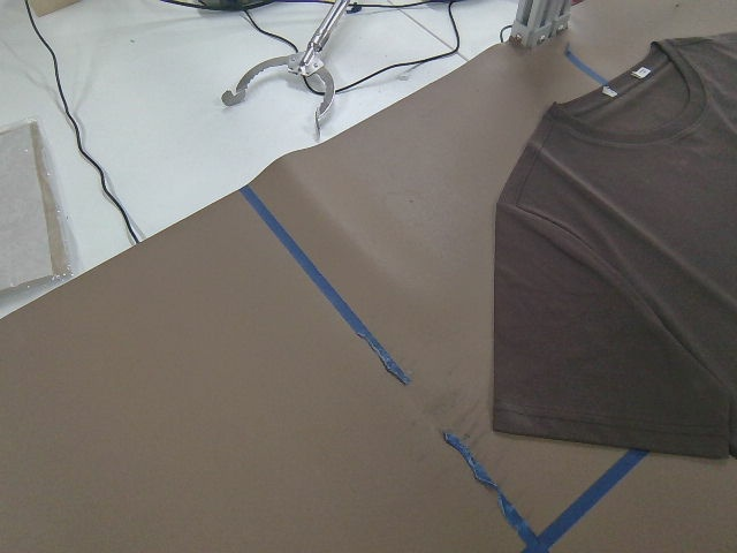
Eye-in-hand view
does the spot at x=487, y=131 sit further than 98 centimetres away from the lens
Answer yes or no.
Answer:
No.
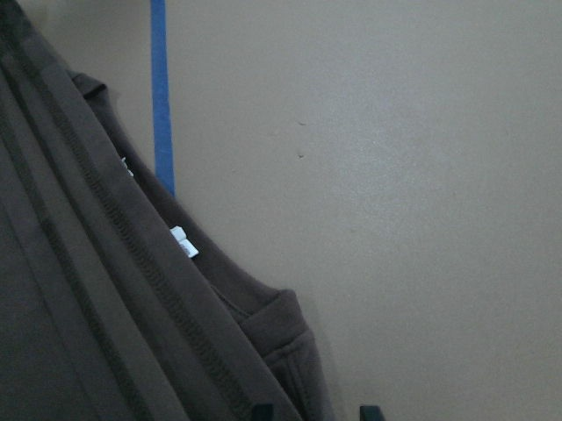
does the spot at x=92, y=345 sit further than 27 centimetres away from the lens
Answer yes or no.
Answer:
No.
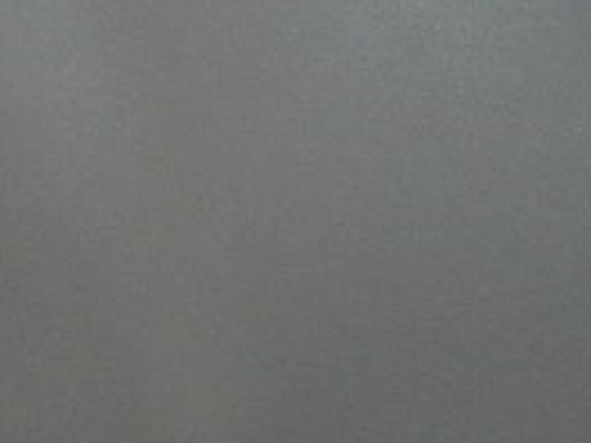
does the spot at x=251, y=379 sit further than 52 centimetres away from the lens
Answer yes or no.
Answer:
No.
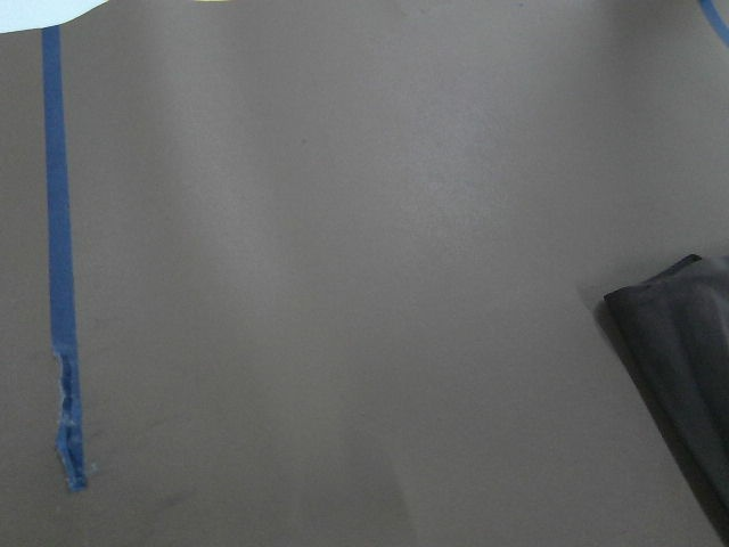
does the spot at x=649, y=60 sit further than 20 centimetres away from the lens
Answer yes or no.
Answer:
Yes.
